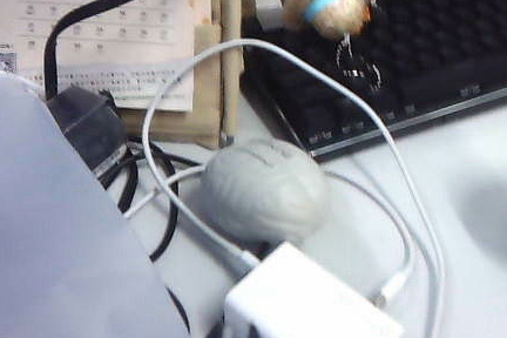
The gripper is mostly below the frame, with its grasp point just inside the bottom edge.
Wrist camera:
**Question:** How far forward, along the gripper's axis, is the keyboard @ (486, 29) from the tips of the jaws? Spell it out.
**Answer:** Thirteen inches.

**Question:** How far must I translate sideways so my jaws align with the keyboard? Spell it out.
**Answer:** Right six inches.

